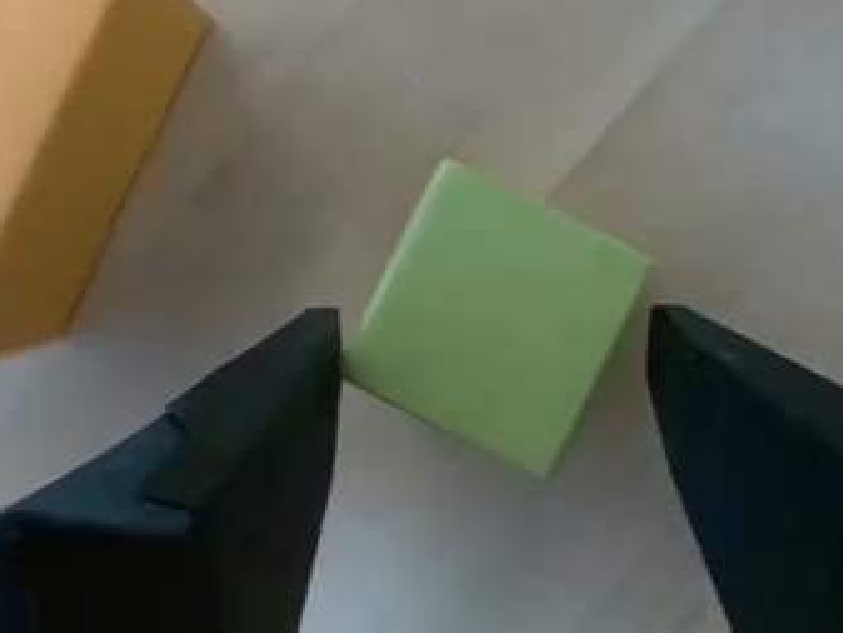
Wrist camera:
**Question:** From the viewpoint of someone facing the lens, which side is the orange block at pixel 16,88 on when compared to the lime green block at pixel 511,286, right or left?
**Answer:** right

**Question:** If a tag for the gripper must sit beside it facing the orange block at pixel 16,88, should it go on the gripper's right or left side?
**Answer:** left

**Question:** If this picture were rotated 90 degrees clockwise, which of the lime green block at pixel 511,286 or the orange block at pixel 16,88 would be further left?
**Answer:** the lime green block

**Question:** If y counts upward from the bottom of the image, does max(y of the lime green block at pixel 511,286, y of the orange block at pixel 16,88) equal the y of the lime green block at pixel 511,286?
**Answer:** no

